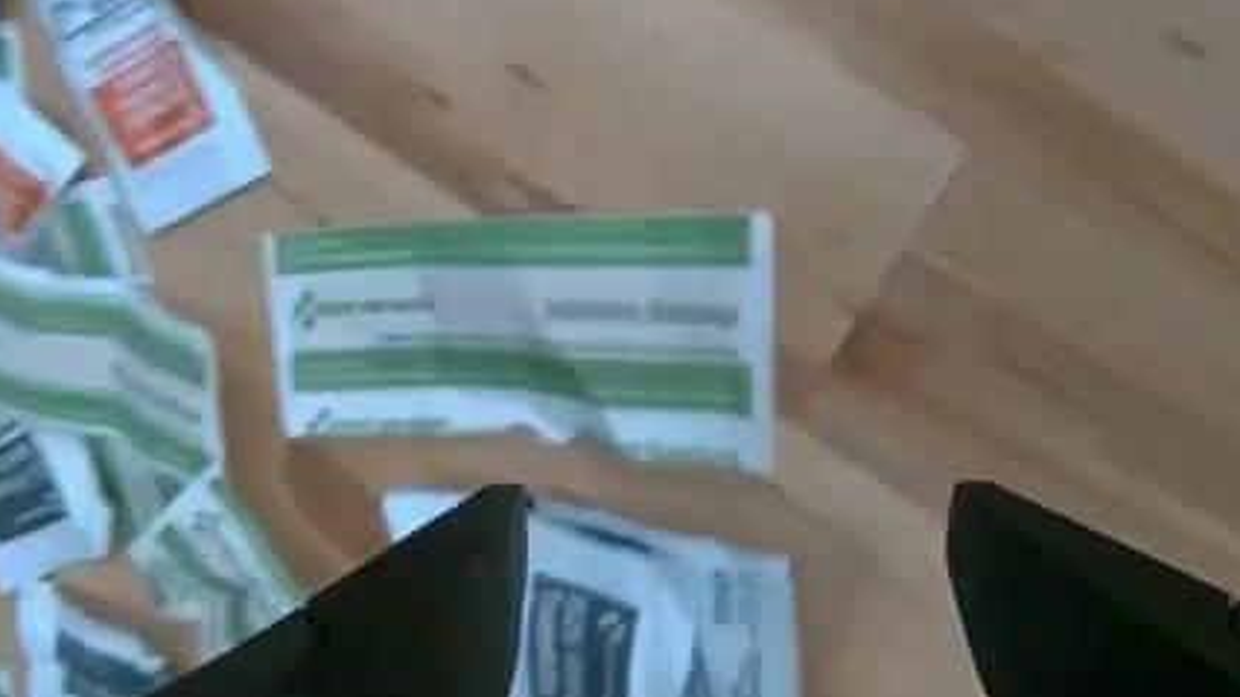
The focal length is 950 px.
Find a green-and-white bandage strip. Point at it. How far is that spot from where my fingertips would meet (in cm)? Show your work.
Where the fingertips would meet: at (747, 517), depth ≈ 10.9 cm
Green-and-white bandage strip: at (523, 333), depth ≈ 14.2 cm
Forward = object depth - fingertip depth = 14.2 - 10.9 = 3.3 cm
Right of the fingertips ≈ -3.0 cm
Down from the fingertips ≈ -2.2 cm
Straight-line distance = √(forward² + right² + down²) = √(3.3² + (-3.0)² + (-2.2)²) = 5.0 cm
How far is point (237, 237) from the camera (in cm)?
15.9
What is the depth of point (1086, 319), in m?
0.11
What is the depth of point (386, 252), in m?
0.15
